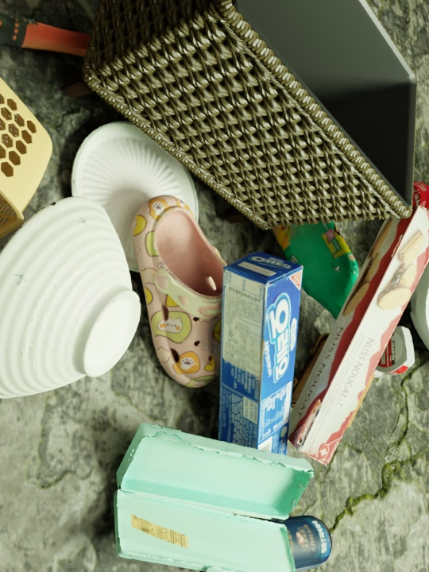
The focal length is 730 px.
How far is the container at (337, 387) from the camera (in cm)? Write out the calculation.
Opposite edges: (366, 321), (307, 440)
True span ≈ 15.6 cm
Span in pixels = √((366 - 307)² + (440 - 321)²) = 133 px
Distance = focal length · true span / span in pixels = 730 · 15.6 / 133 = 85.6 cm
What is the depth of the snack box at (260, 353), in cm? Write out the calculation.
Opposite edges: (265, 253), (251, 447)
True span ≈ 18.9 cm
Span in pixels = √((265 - 251)² + (447 - 253)²) = 195 px
Distance = focal length · true span / span in pixels = 730 · 18.9 / 195 = 70.8 cm
